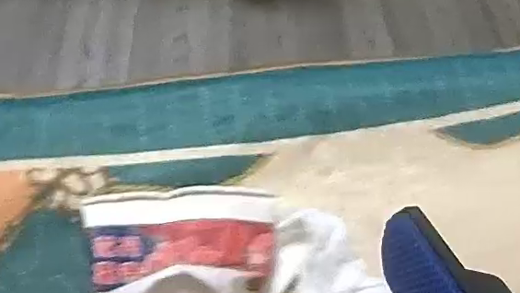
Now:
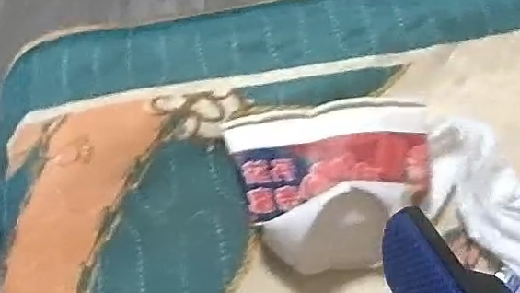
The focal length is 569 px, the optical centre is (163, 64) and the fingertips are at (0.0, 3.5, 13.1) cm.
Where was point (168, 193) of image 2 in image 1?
[33, 256]
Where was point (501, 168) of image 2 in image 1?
[348, 259]
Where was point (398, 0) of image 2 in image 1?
[273, 90]
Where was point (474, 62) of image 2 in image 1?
[342, 153]
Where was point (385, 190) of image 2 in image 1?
[215, 276]
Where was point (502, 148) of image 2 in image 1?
[355, 240]
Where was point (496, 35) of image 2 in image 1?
[368, 128]
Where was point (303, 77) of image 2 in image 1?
[165, 161]
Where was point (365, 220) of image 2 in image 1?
out of view
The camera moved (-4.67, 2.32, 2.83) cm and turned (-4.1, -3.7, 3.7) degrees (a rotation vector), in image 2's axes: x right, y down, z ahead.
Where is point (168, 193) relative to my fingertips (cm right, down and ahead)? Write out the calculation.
In image 1: (33, 256)
Lens distortion: too large to triangulate
Depth by eye ≈ 26.8 cm
Right of the camera = (x − centre x) × depth / focal length = (168 − 163) × 26.8 / 569 = 0.2 cm
Down from the camera = (y − centre y) × depth / focal length = (193 − 64) × 26.8 / 569 = 6.1 cm
Offset = (right, down, depth) − fingertips = (0.2, 6.1, 26.8) − (0.0, 3.5, 13.1) = (0.2, 2.6, 13.7) cm
Between the fingers? no
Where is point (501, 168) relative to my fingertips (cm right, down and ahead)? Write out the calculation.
In image 1: (348, 259)
Lens distortion: too large to triangulate
Depth by eye ≈ 23.5 cm
Right of the camera ≈ 16.2 cm
Down from the camera ≈ 5.0 cm
Offset = (right, down, depth) − fingertips = (16.2, 5.0, 23.5) − (0.0, 3.5, 13.1) = (16.2, 1.5, 10.4) cm
Between the fingers? no
